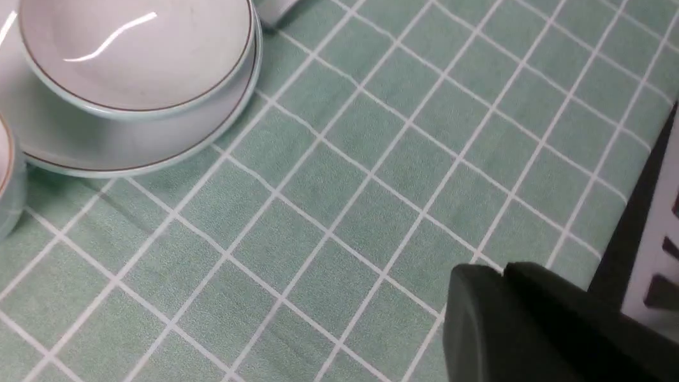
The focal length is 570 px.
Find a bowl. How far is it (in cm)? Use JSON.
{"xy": [139, 24], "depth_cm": 36.7}
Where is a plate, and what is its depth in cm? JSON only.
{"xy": [80, 143], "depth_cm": 32.7}
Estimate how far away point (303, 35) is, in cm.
39.3
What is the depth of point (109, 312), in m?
0.305
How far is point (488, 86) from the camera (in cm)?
39.9
